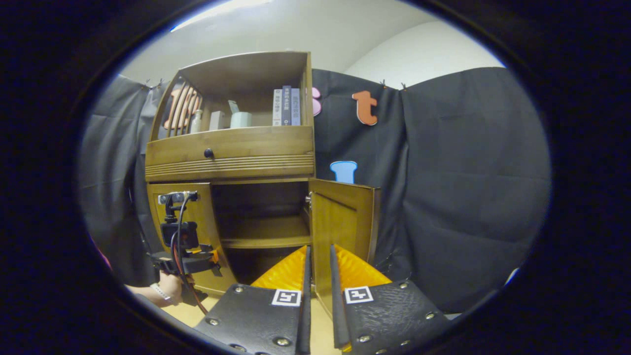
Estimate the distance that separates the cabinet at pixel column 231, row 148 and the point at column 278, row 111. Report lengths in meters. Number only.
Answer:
0.344
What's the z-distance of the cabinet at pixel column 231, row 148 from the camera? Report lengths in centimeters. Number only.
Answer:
36.2
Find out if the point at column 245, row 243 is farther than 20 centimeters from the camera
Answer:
yep
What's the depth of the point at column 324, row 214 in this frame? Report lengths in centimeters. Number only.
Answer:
32.1
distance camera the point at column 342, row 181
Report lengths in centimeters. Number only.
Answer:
85.2
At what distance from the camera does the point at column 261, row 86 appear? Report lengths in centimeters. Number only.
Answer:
69.2
